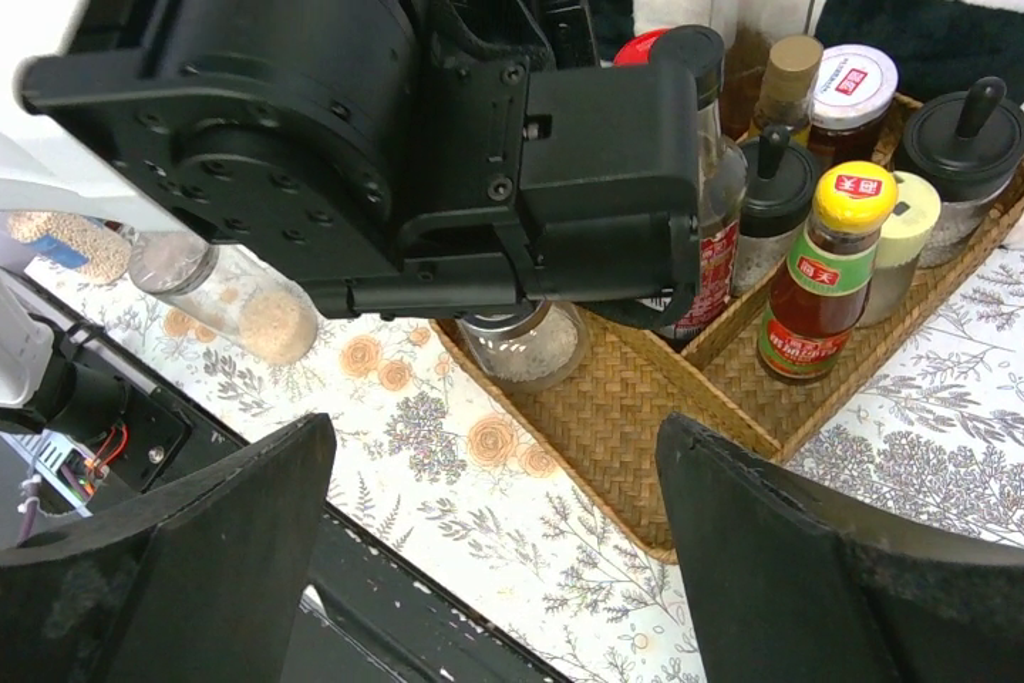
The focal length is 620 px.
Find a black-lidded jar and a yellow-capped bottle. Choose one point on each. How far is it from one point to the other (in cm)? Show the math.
Black-lidded jar: at (969, 134), depth ≈ 34.5 cm
Yellow-capped bottle: at (822, 281), depth ≈ 31.4 cm
Difference in the image plane ≈ 13.3 cm
Depth difference = 34.5 - 31.4 = 3.1 cm
Straight-line distance = √(difference in the image plane² + depth difference²) = √(13.3² + 3.1²) = 13.7 cm
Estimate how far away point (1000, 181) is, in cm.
34.5
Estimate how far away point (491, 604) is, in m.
0.43
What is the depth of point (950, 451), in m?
0.39
